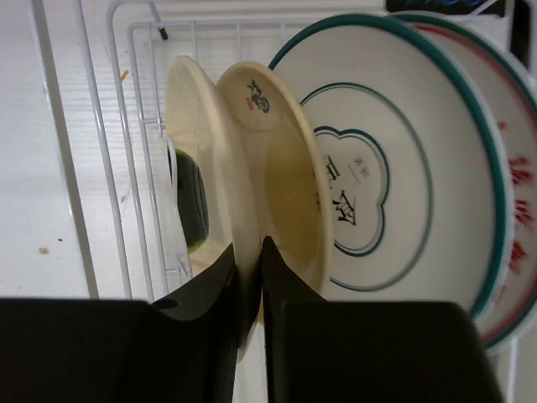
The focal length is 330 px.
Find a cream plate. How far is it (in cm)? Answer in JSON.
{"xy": [286, 165], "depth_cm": 18.1}
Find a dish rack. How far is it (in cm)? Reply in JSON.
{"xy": [219, 33], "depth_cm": 24.2}
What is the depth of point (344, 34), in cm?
15.0
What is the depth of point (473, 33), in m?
0.121
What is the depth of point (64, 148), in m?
0.242
